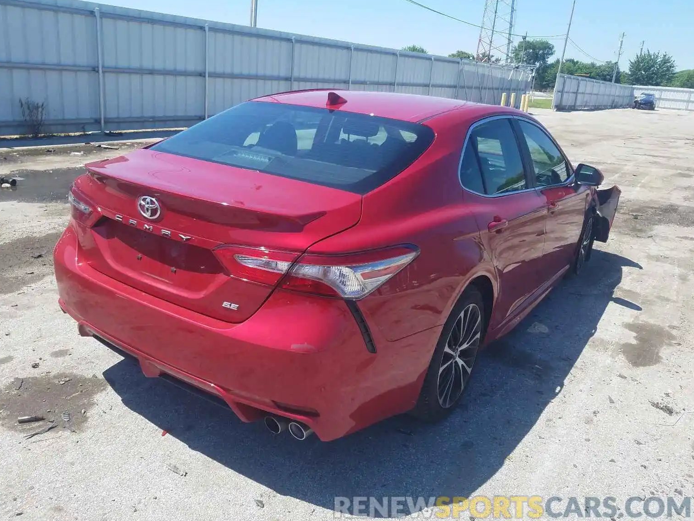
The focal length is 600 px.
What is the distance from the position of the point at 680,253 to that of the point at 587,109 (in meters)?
48.9

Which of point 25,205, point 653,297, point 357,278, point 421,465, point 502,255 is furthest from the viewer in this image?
point 25,205

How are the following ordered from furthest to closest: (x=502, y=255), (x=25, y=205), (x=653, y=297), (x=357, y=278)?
(x=25, y=205) → (x=653, y=297) → (x=502, y=255) → (x=357, y=278)

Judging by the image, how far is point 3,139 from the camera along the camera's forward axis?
12.0 meters

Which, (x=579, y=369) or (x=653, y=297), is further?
(x=653, y=297)

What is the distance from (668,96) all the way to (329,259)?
257ft

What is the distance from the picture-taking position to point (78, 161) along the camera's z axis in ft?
34.2

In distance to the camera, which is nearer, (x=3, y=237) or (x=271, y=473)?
(x=271, y=473)

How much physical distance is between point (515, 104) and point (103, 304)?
1510 inches

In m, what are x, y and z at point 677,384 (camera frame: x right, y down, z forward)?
(2.23, 0.84, 4.08)

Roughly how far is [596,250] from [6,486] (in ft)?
21.7

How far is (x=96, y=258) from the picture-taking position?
2.94m

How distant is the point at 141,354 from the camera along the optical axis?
2743mm

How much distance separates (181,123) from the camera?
16.5 metres

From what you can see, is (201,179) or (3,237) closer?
(201,179)

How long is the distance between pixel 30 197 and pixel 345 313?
650cm

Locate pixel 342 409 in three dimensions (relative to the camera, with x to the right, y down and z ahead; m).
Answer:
(-0.02, 0.62, 2.50)

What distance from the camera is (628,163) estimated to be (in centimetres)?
1658

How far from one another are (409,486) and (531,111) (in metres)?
40.7

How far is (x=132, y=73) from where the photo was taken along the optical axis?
48.4 ft

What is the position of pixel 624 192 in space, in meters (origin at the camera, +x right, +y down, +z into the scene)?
(5.35, -1.30, 11.68)

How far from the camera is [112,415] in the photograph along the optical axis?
316 centimetres

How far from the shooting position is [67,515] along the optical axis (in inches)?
97.0
